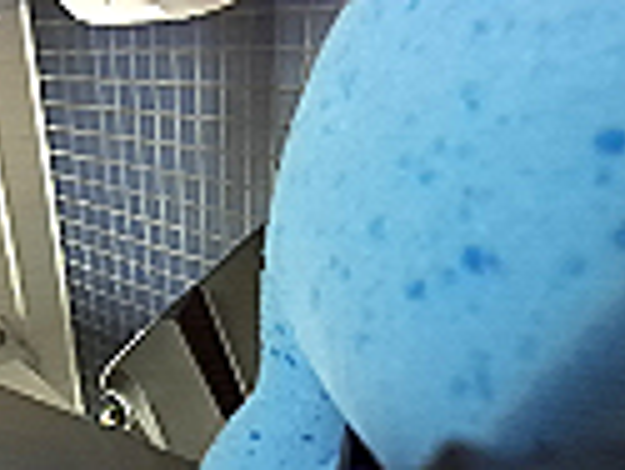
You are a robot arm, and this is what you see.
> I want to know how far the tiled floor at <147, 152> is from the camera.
83.3 centimetres
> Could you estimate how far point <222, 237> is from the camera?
78.1 centimetres
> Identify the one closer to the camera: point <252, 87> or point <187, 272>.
point <252, 87>
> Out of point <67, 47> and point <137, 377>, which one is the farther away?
point <67, 47>
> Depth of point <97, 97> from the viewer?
87.2 centimetres
